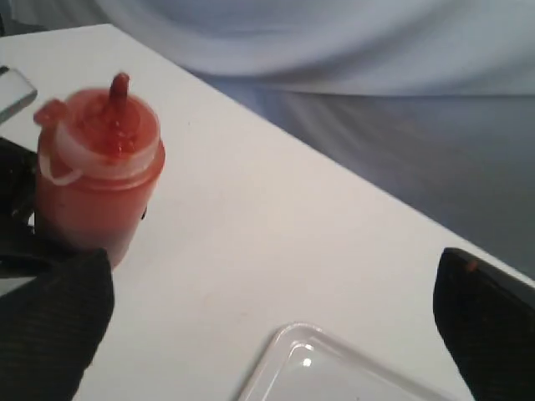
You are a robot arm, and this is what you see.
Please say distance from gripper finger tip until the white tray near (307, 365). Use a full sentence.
The gap between the jaw tips and the white tray is about 11.9 inches.
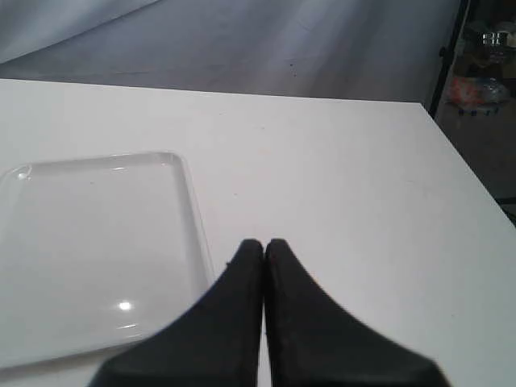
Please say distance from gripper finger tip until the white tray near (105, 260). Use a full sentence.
The gap between the jaw tips and the white tray is about 10.8 inches.
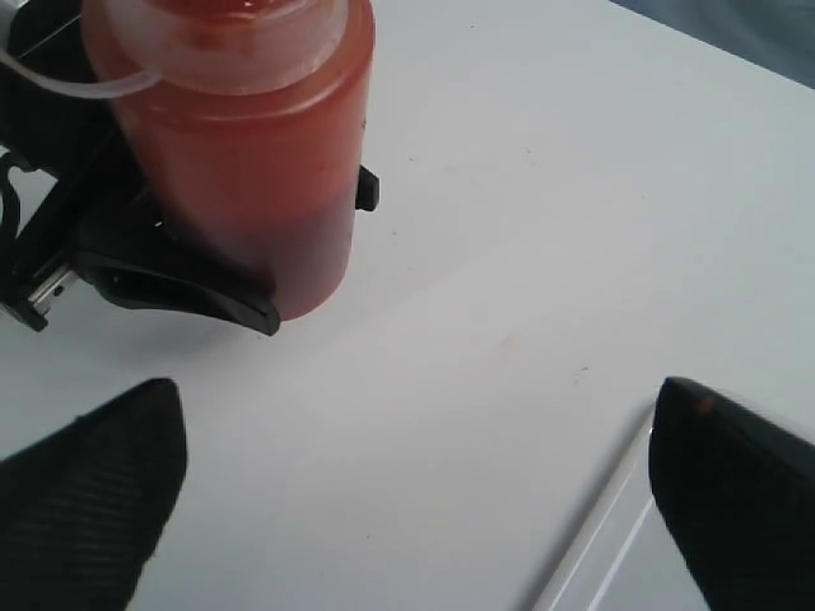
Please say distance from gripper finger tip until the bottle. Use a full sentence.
The gap between the jaw tips and the bottle is about 3.2 inches.
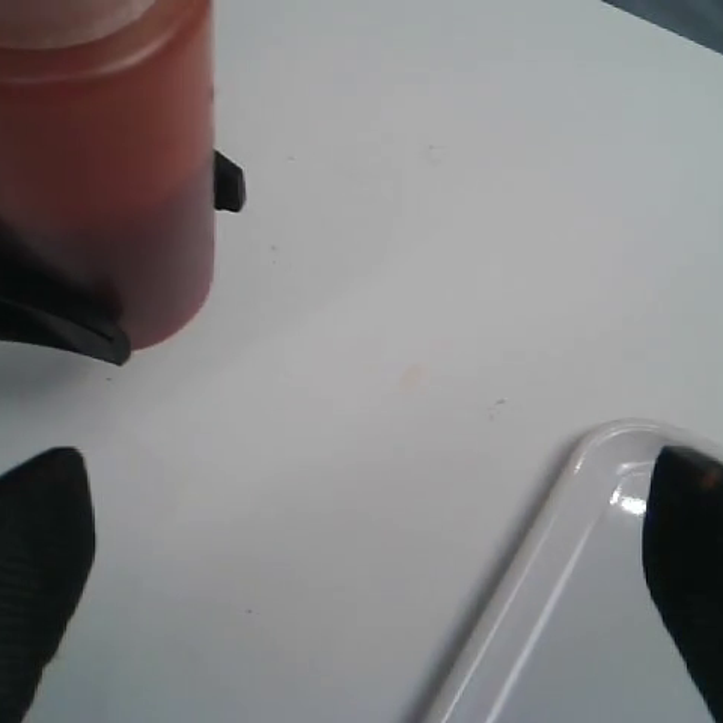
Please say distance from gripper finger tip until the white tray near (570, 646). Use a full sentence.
The gap between the jaw tips and the white tray is about 7.1 inches.
